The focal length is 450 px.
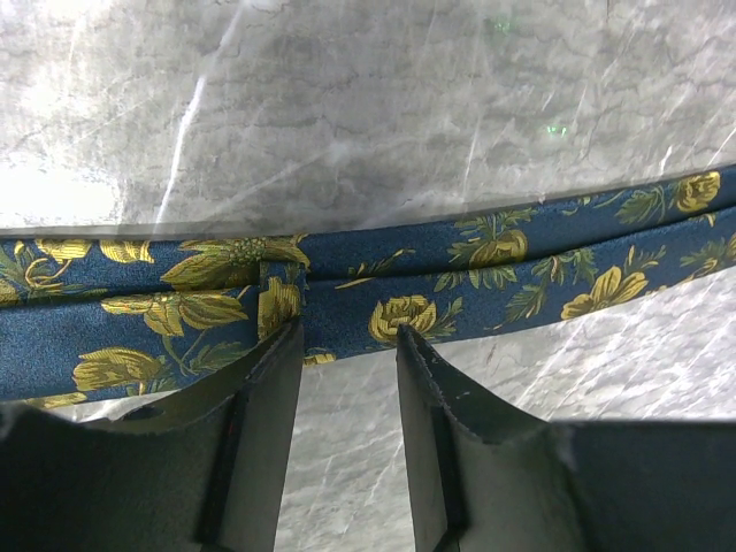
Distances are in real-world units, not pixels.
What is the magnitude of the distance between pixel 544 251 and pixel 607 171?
38 mm

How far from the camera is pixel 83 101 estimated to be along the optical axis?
0.362 ft

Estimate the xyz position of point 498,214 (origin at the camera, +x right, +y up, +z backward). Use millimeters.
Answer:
(48, 23, -163)

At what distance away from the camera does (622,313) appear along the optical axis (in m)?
0.22

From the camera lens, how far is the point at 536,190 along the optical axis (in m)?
0.17

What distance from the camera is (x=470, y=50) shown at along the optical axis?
13.4 cm

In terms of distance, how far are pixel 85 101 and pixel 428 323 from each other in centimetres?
12.5

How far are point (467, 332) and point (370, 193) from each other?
0.07 meters

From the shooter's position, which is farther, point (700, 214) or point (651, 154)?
point (700, 214)

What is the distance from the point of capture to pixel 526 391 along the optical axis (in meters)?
0.22

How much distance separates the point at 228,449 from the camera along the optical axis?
0.234 ft

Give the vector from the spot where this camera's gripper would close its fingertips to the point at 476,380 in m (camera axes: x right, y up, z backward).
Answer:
(0.056, -0.028, -0.055)

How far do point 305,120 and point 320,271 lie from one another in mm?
48

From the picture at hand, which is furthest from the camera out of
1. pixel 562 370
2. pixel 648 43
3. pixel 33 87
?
pixel 562 370

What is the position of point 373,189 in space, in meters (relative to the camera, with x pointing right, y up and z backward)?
(0.002, 0.029, -0.145)

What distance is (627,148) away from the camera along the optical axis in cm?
17.0

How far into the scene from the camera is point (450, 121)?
0.468 feet

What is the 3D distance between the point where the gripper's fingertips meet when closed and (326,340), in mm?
13

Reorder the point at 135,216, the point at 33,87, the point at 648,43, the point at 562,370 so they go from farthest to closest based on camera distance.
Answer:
the point at 562,370
the point at 648,43
the point at 135,216
the point at 33,87

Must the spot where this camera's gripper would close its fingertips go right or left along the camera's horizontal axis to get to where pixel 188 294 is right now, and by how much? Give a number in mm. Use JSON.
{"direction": "left", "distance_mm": 49}

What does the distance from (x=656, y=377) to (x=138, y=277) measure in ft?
0.88

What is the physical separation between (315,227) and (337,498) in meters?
0.14

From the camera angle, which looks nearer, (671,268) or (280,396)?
(280,396)

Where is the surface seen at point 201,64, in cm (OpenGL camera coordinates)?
(-4.2, 5.5, -11.4)

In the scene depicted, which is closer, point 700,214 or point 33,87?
point 33,87

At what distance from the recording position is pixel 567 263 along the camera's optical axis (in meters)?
0.18

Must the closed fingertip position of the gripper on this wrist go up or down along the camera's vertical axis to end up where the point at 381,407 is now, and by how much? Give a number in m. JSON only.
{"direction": "down", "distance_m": 0.038}
